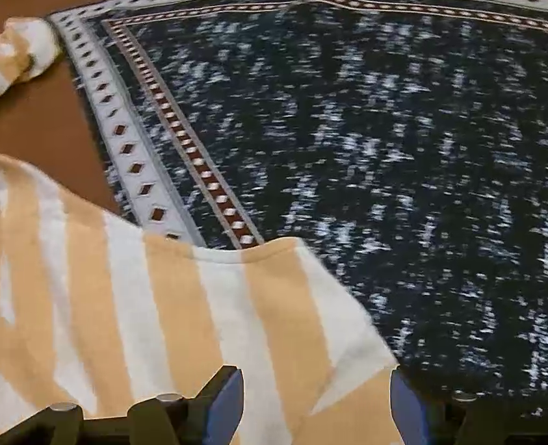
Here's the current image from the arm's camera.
Distance of the striped shirt seen at (60, 307) from the lens in inches?
Answer: roughly 9.2 inches
Need depth of the patterned blanket seen at (502, 177) from the camera. [inches]
Answer: roughly 8.4 inches
What's the depth to the surface at (131, 15) in inches?
Answer: roughly 15.3 inches
What is the distance between the camera and the surface at (30, 283) in inches?
Answer: roughly 9.8 inches
Give me the depth of the surface at (413, 290). [inches]
Answer: roughly 7.7 inches
